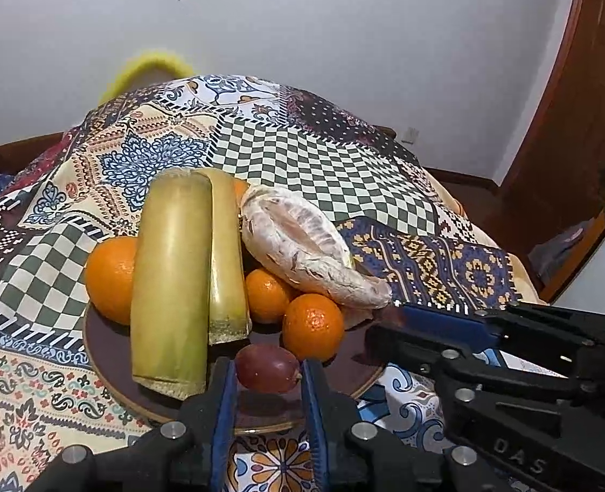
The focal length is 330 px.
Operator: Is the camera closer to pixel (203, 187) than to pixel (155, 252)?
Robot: No
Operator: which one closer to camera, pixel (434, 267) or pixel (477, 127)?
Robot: Pixel (434, 267)
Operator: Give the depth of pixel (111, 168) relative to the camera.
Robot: ~31.0 cm
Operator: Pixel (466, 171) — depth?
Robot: ~196.2 cm
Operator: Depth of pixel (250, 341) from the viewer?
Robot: ~18.5 cm
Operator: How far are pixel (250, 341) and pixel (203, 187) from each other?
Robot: ~9.1 cm
